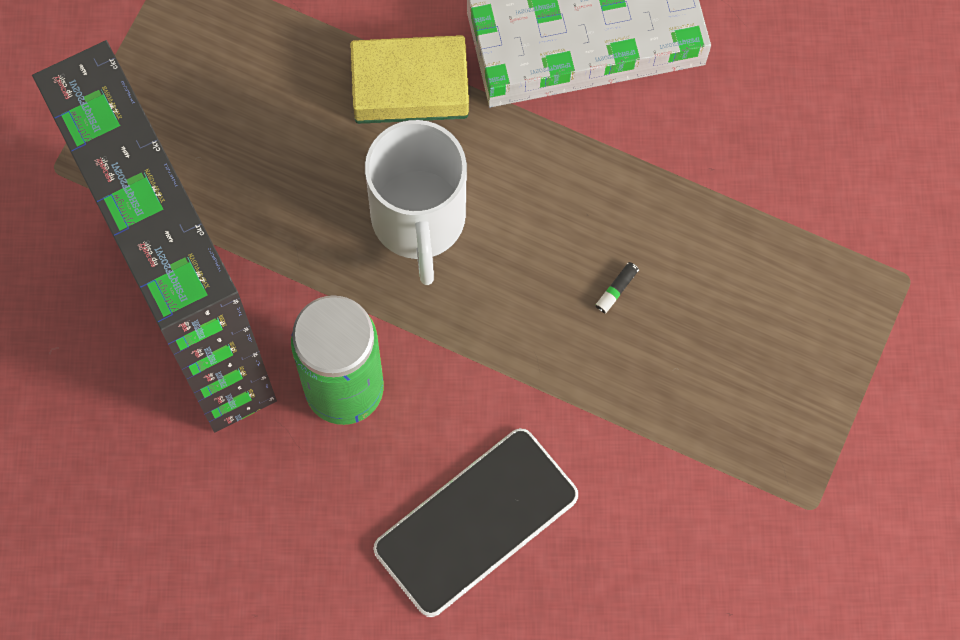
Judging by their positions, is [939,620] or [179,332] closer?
[179,332]

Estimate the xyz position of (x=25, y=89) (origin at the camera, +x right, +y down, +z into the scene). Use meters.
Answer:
(-0.362, -0.184, 1.552)

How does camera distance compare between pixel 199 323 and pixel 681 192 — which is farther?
pixel 681 192

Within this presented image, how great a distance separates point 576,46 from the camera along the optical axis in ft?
5.008

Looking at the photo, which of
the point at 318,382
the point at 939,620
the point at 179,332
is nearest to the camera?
the point at 179,332

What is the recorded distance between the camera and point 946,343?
1504 millimetres

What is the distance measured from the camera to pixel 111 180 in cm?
122.9

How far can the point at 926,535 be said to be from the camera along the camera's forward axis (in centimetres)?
146.2

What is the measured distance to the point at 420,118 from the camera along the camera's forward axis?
1544mm

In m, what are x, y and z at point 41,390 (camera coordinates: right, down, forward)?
(-0.334, 0.054, 1.483)

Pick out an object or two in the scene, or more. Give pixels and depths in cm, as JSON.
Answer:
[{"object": "box", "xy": [158, 233], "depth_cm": 121.9}, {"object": "jar", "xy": [338, 359], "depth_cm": 133.5}]

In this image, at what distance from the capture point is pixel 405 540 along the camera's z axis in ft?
4.747

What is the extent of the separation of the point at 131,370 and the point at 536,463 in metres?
0.318

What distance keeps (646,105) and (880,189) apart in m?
0.196

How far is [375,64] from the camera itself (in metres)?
1.527

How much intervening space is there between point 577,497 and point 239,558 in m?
0.256

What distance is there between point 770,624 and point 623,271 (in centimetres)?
29.0

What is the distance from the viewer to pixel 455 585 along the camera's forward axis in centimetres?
143.8
